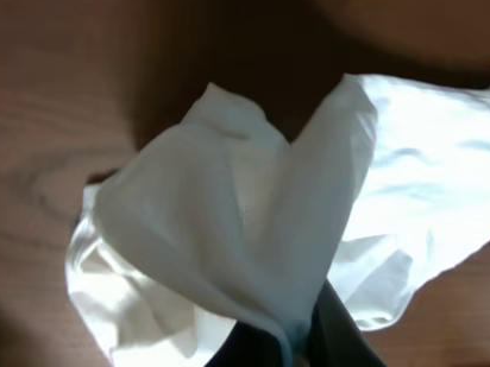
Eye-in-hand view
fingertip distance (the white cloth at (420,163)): 23.6 centimetres
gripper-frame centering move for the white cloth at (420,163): right 10.0 centimetres, down 7.0 centimetres
